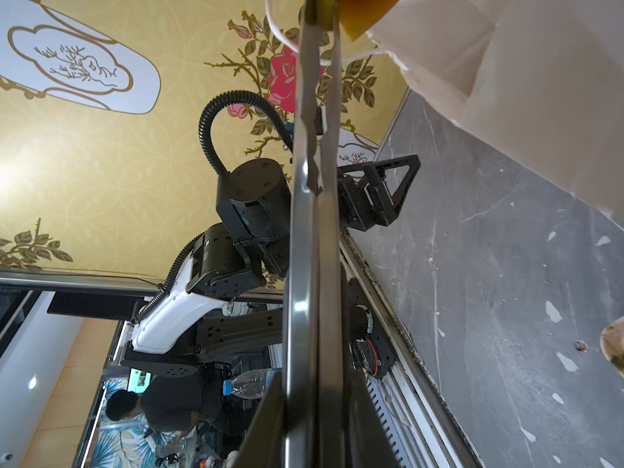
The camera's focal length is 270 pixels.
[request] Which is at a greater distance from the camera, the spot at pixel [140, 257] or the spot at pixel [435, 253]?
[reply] The spot at pixel [140, 257] is the farther one.
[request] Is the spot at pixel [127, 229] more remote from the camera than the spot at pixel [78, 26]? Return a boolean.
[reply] True
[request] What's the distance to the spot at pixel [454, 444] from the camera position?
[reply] Estimated at 14.7 inches.
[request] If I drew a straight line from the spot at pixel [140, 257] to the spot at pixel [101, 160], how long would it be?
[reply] My estimate is 9.4 inches.
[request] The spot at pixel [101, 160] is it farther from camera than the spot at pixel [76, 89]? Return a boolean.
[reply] True
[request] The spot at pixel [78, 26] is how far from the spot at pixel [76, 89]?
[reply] They're about 3.6 inches apart.
